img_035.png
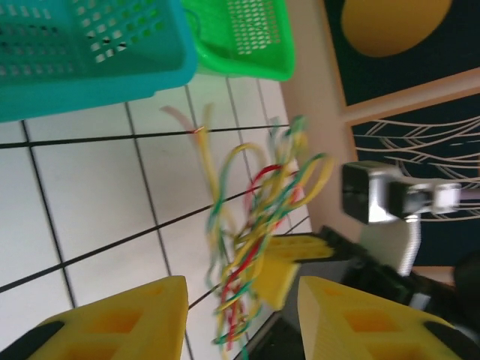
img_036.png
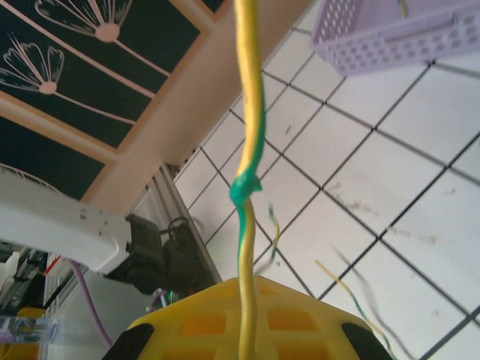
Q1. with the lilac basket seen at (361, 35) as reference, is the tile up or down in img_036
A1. down

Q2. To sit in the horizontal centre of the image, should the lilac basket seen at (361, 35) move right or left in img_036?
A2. left

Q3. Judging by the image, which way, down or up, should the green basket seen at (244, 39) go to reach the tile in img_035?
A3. down

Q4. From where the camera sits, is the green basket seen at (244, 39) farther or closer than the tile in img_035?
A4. farther

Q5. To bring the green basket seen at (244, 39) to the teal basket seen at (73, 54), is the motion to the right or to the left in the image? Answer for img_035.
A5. left

